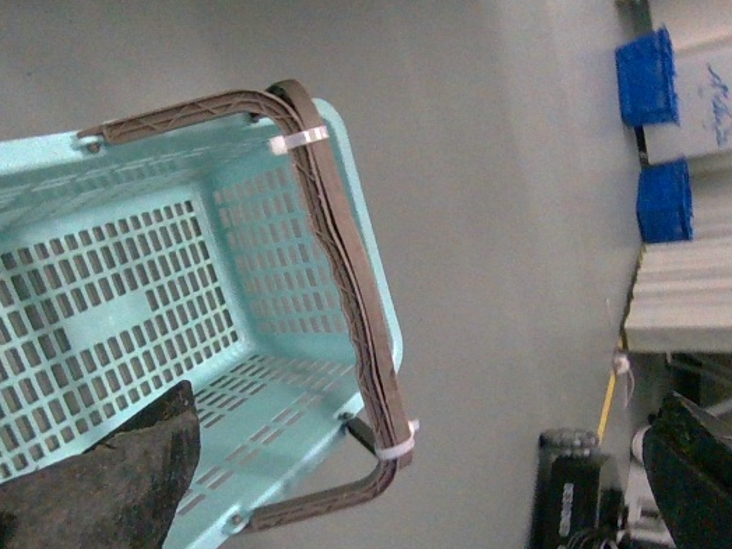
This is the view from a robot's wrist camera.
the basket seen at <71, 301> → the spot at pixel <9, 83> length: 7.6 inches
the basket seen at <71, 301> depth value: 20.2 inches
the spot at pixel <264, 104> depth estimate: 13.0 inches
